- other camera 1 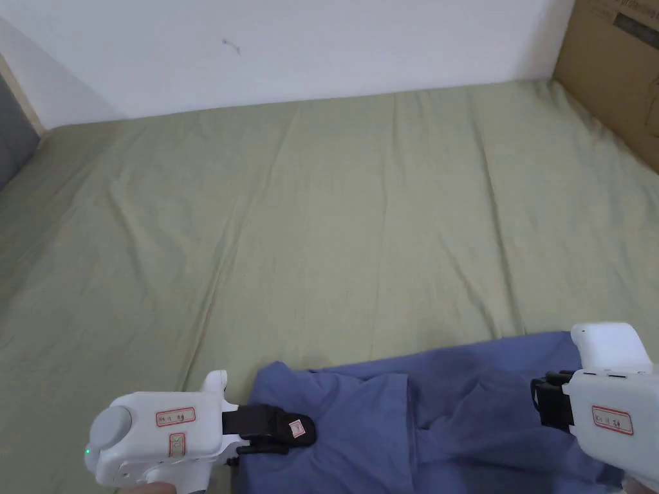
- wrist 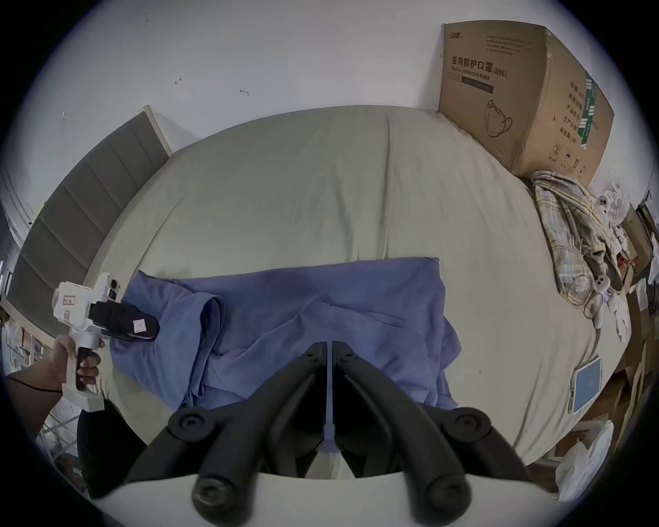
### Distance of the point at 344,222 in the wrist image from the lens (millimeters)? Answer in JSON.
{"value_mm": 276}

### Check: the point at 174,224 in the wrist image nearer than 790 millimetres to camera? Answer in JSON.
{"value": true}

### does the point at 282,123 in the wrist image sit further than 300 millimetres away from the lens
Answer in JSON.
{"value": true}

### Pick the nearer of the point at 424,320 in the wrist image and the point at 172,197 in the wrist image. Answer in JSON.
{"value": "point at 424,320 in the wrist image"}

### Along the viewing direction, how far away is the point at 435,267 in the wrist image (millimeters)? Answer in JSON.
{"value_mm": 213}

